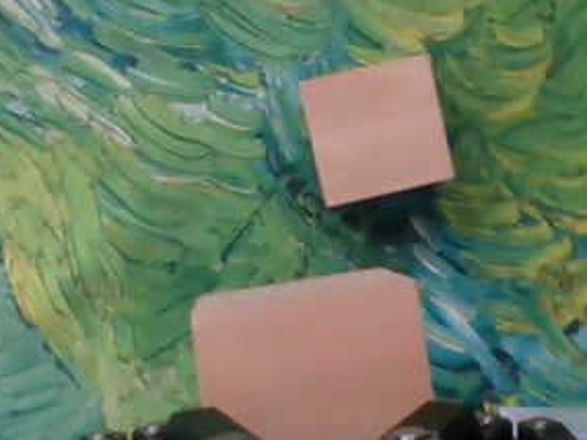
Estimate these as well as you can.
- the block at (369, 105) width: 60 mm
